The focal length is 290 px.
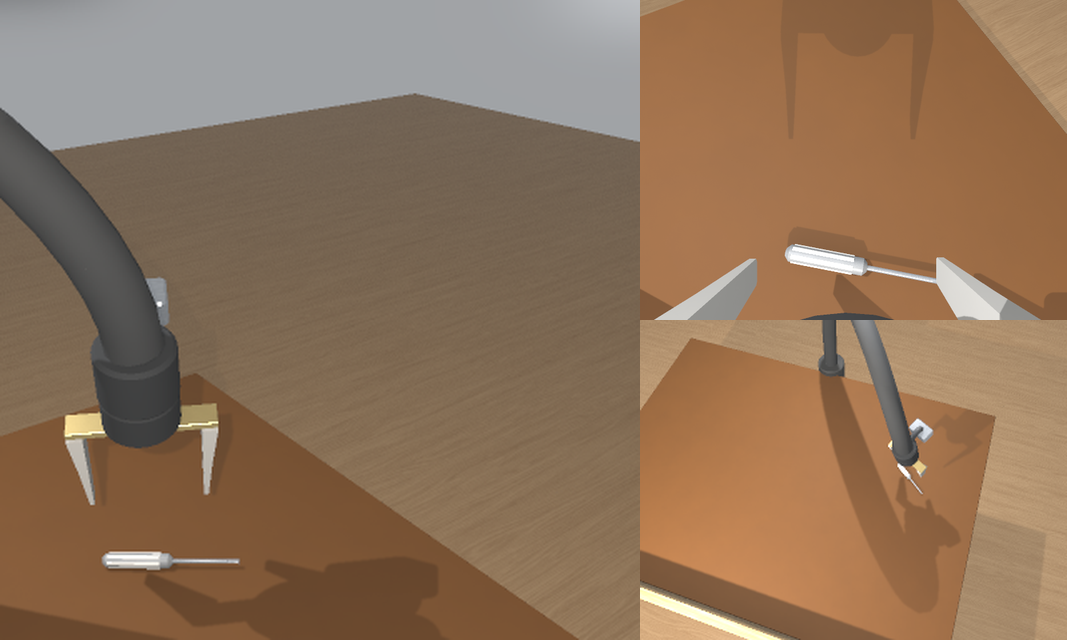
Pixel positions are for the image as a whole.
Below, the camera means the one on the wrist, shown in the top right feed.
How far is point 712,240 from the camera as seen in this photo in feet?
0.716

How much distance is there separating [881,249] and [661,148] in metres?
0.196

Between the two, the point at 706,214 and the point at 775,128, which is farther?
the point at 775,128

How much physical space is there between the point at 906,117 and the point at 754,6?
187 millimetres

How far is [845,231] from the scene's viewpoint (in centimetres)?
22.2

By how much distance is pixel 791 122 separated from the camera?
24.9 centimetres

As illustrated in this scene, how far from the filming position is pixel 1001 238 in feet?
0.727

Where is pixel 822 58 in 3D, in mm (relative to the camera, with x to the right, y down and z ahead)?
(-29, -94, 269)

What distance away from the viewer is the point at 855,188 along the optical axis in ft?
0.761

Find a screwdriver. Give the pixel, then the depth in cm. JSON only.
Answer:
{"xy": [840, 262], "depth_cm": 20.3}

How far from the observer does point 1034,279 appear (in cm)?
21.3

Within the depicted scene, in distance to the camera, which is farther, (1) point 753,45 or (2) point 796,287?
(1) point 753,45

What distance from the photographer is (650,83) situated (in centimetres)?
25.8

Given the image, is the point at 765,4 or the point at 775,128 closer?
the point at 775,128

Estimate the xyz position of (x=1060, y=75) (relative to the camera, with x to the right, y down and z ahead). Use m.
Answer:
(0.831, -0.340, 1.175)

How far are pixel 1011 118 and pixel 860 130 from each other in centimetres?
13.2

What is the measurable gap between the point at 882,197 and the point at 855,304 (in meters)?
0.079

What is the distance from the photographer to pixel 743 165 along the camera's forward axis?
23.6 centimetres
